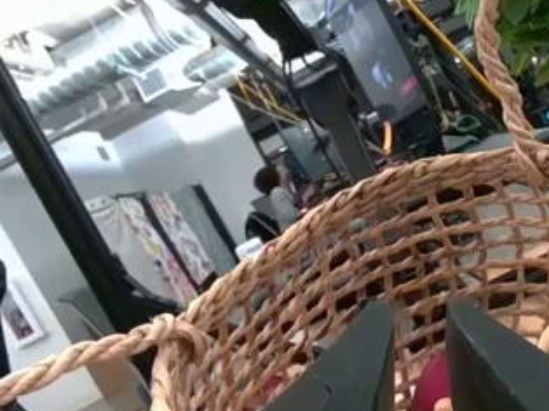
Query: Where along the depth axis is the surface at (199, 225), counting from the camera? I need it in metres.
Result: around 5.36 metres
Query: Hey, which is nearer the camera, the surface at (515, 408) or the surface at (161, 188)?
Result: the surface at (515, 408)
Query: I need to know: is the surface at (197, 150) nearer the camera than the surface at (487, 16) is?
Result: no
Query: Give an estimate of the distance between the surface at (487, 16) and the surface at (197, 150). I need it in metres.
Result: around 5.18 metres
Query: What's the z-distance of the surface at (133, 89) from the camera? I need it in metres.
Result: around 5.40 metres
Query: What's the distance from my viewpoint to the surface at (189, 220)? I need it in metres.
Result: around 5.36 metres
